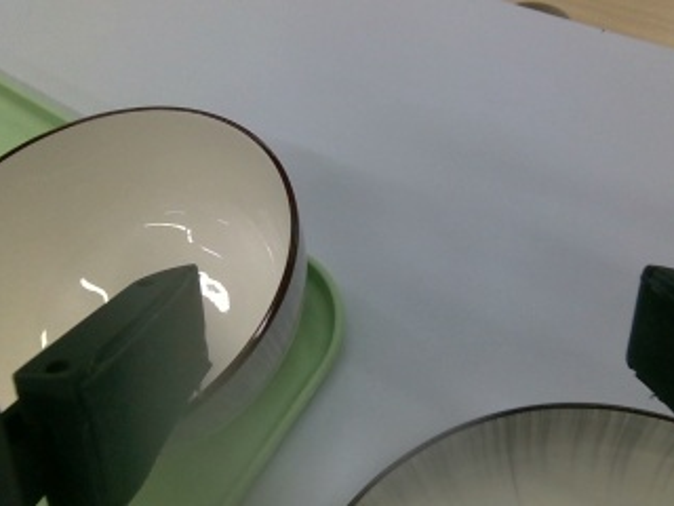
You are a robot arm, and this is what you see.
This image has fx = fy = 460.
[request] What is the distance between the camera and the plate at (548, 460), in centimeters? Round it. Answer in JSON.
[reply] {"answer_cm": 13}
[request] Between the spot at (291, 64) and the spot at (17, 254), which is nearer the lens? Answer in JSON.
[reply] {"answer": "spot at (17, 254)"}
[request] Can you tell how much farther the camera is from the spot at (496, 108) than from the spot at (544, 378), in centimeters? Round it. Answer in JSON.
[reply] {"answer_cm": 7}
